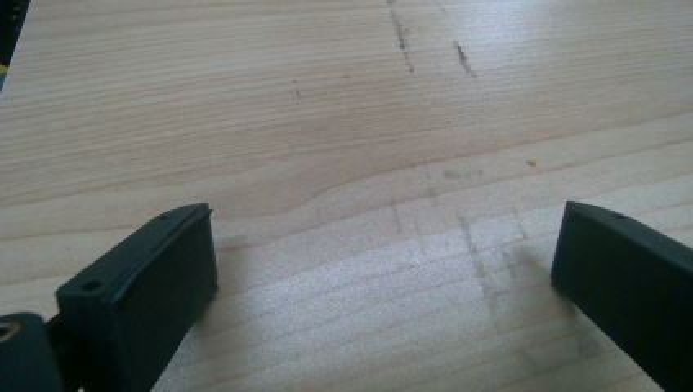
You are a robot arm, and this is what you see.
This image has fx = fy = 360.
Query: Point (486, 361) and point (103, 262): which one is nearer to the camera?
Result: Point (103, 262), by the look of it.
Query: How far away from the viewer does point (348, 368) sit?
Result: The camera is 9 cm from point (348, 368).
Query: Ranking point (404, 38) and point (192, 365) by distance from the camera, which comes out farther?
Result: Point (404, 38) is the farther one.
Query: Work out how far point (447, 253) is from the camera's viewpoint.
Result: Maybe 10 cm.
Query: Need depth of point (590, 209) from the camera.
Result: Point (590, 209) sits about 8 cm away.
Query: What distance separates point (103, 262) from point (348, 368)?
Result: roughly 6 cm
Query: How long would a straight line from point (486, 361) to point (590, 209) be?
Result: approx 4 cm
